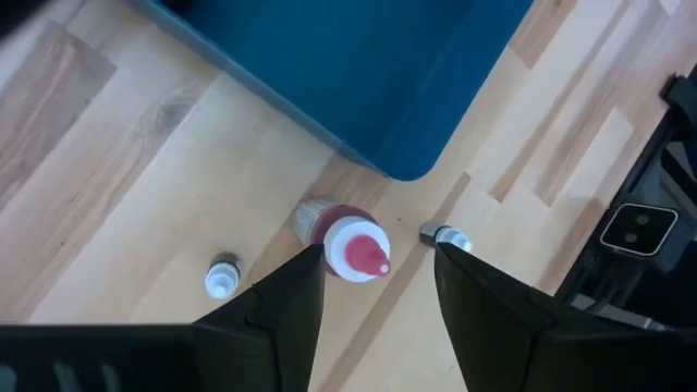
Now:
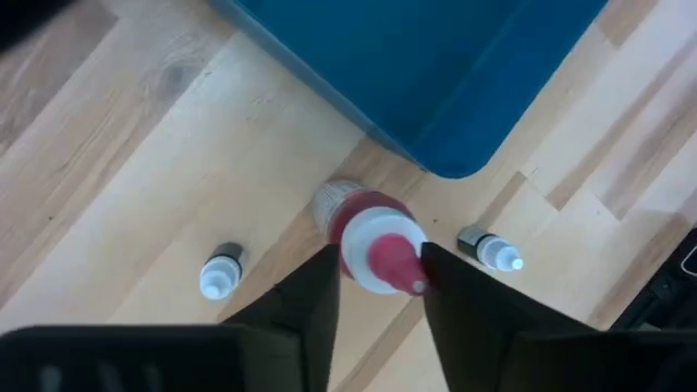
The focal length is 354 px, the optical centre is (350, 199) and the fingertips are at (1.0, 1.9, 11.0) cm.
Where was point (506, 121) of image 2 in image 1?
[447, 129]
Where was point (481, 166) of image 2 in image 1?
[431, 167]
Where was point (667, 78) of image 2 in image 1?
[571, 90]
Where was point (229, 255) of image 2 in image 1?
[228, 261]
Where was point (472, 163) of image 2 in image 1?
[423, 166]
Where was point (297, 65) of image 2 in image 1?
[276, 101]
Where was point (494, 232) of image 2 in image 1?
[448, 224]
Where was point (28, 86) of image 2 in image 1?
[39, 129]
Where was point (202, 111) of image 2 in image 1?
[193, 142]
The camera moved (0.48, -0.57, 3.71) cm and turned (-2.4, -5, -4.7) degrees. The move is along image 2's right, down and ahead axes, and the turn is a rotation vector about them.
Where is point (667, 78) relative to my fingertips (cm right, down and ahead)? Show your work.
Match in image 1: (571, 90)
Lens distortion: small
Corrected for the turn = (571, 90) rotated by (2.4, 5, 4.7) degrees = (630, 87)
Parallax in x = 630 − 667 = -37 px
Pixels from centre = 630 − 350 = 280 px
Depth = (focal length × move right − pixels from centre × move ahead) ÷ parallax = (354 × 0.48 − 280 × 3.71) ÷ (-37) = (169.92 − 1038.8) ÷ (-37) = -868.88 ÷ (-37) = 23.5 cm
Right of the camera ≈ 21.3 cm
Down from the camera ≈ -8.1 cm
Offset = (right, down, depth) − fingertips = (21.3, -8.1, 23.5) − (1.0, 1.9, 11.0) = (20.3, -10.0, 12.5) cm
Would closing now pinch that exact spot? no
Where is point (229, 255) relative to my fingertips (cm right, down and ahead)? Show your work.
Match in image 1: (228, 261)
Lens distortion: small
Corrected for the turn = (228, 261) rotated by (2.4, 5, 4.7) degrees = (258, 236)
Parallax in x = 258 − 229 = 29 px
Pixels from centre = 258 − 350 = -92 px
Depth = (focal length × move right − pixels from centre × move ahead) ÷ parallax = (354 × 0.48 − (-92) × 3.71) ÷ 29 = (169.92 − (-341.32)) ÷ 29 = 511.24 ÷ 29 = 17.6 cm
Right of the camera = (x − centre x) × depth ÷ focal length = (229 − 350) × 17.6 ÷ 354 = -6.0 cm
Down from the camera = (y − centre y) × depth ÷ focal length = (255 − 199) × 17.6 ÷ 354 = 2.8 cm
Offset = (right, down, depth) − fingertips = (-6.0, 2.8, 17.6) − (1.0, 1.9, 11.0) = (-7.0, 0.9, 6.6) cm
Would closing now pinch that exact spot? no
